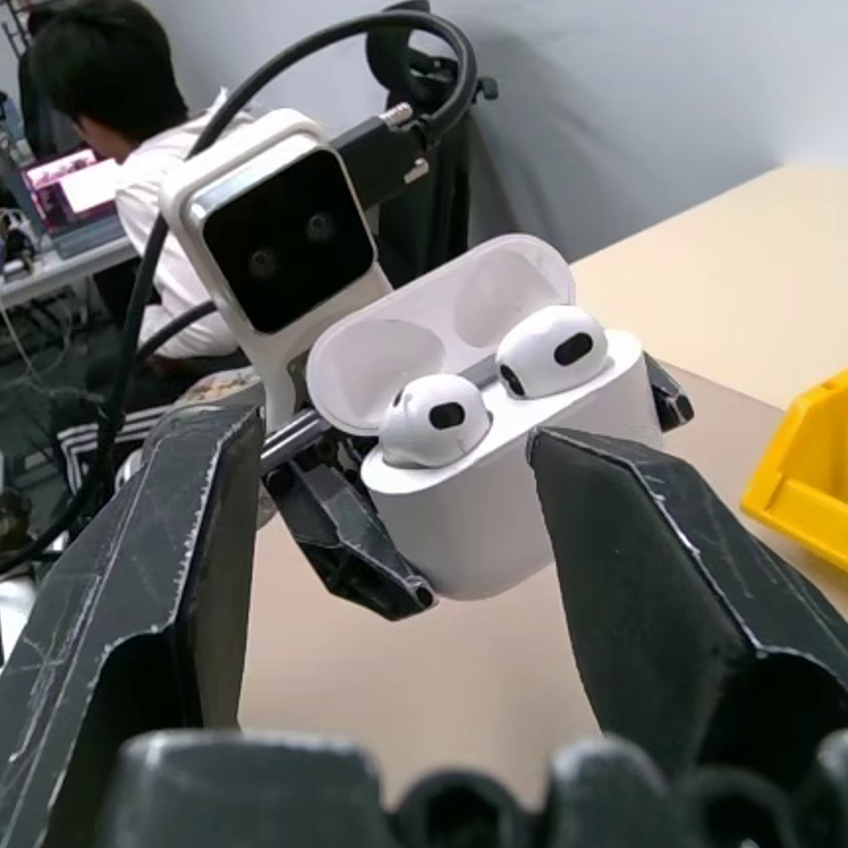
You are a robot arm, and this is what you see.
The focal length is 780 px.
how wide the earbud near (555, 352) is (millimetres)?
21 mm.
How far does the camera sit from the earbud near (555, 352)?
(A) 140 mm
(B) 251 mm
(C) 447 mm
(A)
